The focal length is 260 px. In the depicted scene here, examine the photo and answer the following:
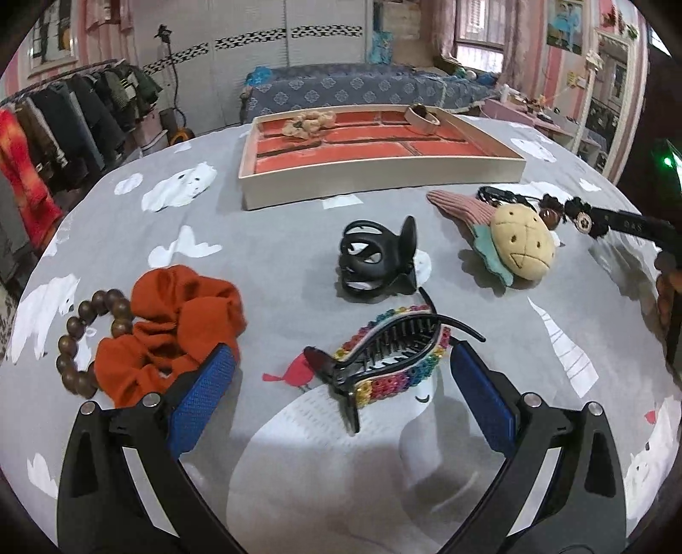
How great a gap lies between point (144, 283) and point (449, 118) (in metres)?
0.484

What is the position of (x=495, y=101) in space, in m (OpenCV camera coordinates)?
(1.181, -1.299, 1.432)

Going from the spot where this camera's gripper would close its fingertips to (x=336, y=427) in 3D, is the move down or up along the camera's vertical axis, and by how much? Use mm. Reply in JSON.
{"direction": "down", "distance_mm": 39}

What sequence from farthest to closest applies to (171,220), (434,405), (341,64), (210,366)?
1. (341,64)
2. (171,220)
3. (434,405)
4. (210,366)

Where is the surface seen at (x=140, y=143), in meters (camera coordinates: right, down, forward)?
(-2.008, -1.282, 1.832)

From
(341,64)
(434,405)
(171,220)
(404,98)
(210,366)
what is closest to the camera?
(210,366)

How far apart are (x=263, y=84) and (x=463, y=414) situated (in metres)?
1.617

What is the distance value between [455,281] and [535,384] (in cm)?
8.8

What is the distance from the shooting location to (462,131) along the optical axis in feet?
1.175

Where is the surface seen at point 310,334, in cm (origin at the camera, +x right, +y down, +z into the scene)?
(-1.7, 3.6, 14.6)

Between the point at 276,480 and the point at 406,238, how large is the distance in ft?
0.472

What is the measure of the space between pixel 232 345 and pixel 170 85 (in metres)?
3.588

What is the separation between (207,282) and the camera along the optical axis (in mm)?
131

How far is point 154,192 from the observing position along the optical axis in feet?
0.901

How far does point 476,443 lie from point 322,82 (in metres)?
1.641

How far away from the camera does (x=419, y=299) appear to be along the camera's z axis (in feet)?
0.521

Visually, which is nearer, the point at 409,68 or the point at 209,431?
the point at 209,431

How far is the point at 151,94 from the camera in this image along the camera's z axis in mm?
1463

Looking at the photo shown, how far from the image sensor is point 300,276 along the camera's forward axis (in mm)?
175

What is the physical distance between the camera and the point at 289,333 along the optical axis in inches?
5.76

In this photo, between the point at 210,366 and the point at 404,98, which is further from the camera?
the point at 404,98

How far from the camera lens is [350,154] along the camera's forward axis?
0.305 meters

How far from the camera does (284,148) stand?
330 millimetres

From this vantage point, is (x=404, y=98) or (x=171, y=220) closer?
(x=171, y=220)

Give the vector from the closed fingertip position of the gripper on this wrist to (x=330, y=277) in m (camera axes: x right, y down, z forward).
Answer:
(-0.006, -0.031, 0.044)

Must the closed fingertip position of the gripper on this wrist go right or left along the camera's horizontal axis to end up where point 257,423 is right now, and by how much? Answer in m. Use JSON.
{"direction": "left", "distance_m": 0.041}

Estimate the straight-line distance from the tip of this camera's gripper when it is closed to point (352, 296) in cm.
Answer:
3.9
